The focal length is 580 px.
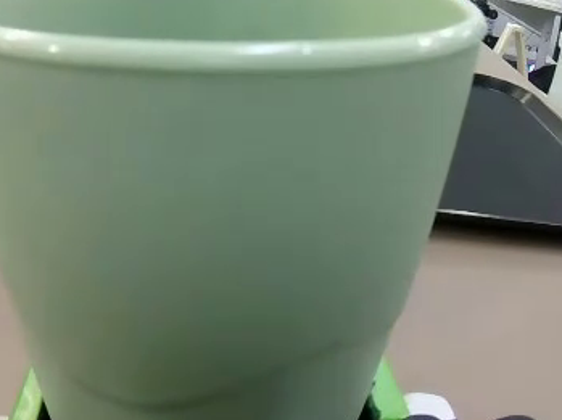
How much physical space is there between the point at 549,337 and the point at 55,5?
0.804ft

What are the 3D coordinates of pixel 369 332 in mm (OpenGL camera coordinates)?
(13, -18, -85)

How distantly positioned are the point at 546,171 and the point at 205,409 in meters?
0.407

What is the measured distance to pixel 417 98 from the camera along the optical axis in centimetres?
6.3

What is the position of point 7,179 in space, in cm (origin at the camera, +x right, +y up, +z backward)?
(-3.1, 0.3, -6.2)

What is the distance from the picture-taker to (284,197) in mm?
61

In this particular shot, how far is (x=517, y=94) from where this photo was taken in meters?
0.598

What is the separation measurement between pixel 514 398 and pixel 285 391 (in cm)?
16.8

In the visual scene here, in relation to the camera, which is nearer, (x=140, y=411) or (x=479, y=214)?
(x=140, y=411)

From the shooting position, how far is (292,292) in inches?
2.73

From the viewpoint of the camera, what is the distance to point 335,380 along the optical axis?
0.283ft

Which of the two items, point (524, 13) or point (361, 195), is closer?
point (361, 195)

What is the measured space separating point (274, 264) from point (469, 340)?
0.201 m

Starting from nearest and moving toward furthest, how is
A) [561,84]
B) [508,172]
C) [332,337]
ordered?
[332,337], [508,172], [561,84]

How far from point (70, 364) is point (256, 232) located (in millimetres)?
38

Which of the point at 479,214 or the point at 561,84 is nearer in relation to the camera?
the point at 479,214

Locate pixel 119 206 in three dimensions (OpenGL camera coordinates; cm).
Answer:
(-1.7, 0.0, -5.9)

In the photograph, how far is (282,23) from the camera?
112 mm

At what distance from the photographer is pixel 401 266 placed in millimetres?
79

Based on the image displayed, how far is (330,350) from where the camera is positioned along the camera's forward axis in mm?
81

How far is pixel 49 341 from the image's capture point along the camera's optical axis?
0.078 metres

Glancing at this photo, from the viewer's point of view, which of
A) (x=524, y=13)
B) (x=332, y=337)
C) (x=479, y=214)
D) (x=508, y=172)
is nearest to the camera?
(x=332, y=337)
